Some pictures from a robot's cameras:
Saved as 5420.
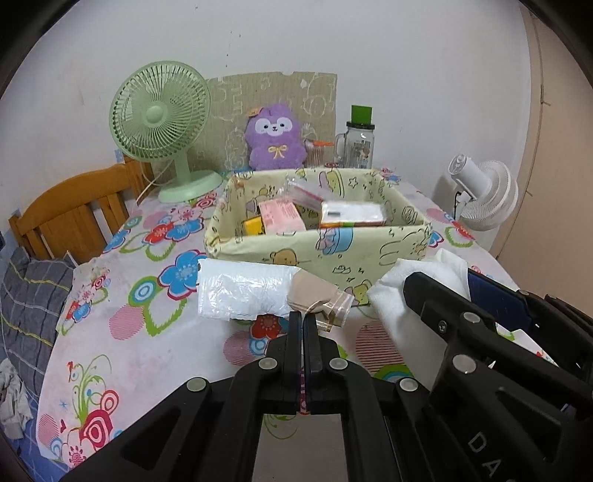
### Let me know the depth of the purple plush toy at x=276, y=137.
47.8 centimeters

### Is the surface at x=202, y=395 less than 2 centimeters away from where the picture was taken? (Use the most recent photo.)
no

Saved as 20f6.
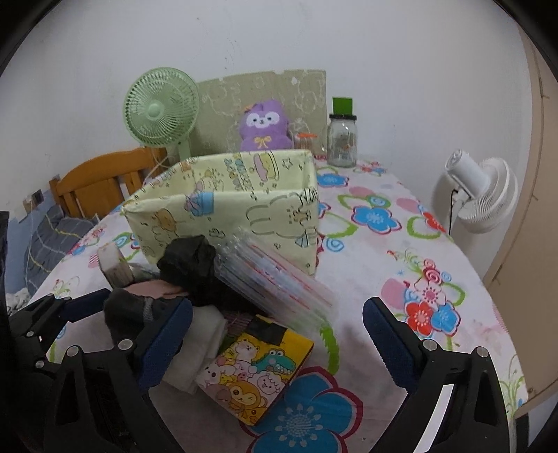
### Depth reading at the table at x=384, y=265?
22.3 centimeters

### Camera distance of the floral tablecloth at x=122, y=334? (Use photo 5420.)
19.6 centimeters

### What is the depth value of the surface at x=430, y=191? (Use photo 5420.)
76.7 centimeters

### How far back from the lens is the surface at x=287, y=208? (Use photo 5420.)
24.9 centimeters

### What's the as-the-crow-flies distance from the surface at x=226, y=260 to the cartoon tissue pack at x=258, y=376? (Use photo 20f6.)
9.1 centimeters

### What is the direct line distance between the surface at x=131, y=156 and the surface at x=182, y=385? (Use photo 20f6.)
82.8 centimeters

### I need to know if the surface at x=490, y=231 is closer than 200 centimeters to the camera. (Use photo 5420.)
yes

